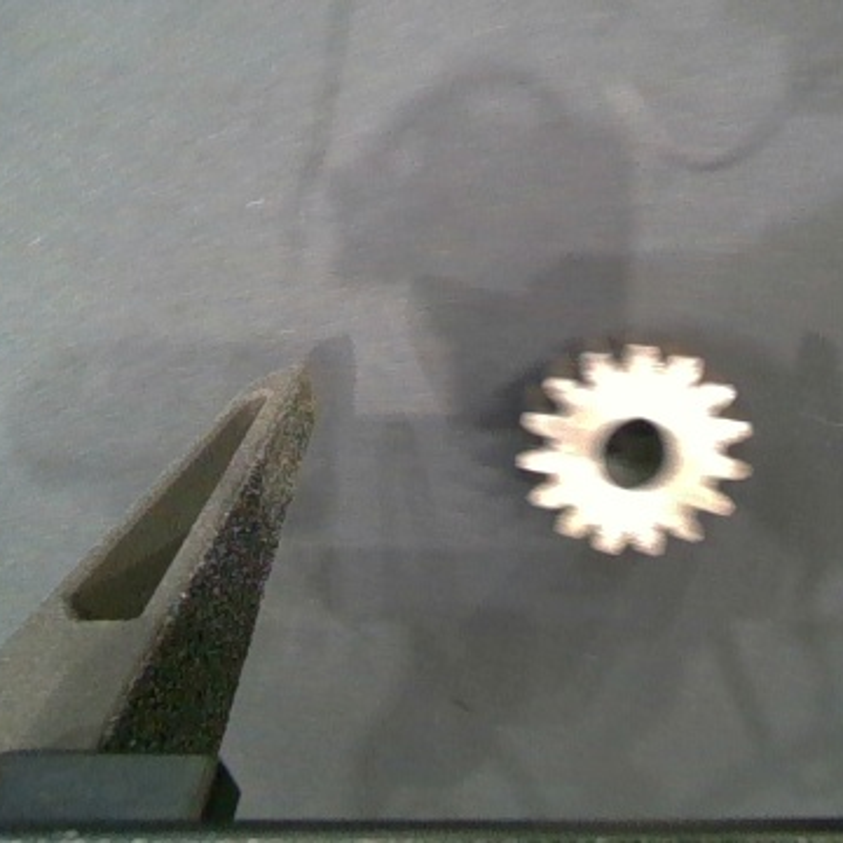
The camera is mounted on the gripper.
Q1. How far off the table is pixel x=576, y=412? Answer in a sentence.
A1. Measured up from the table, pixel x=576, y=412 is at 1.0 inches.

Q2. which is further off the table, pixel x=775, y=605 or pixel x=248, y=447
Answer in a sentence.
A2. Of pixel x=775, y=605 and pixel x=248, y=447, pixel x=248, y=447 is higher.

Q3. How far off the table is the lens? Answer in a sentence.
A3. The lens's height over the table is 6.4 inches.

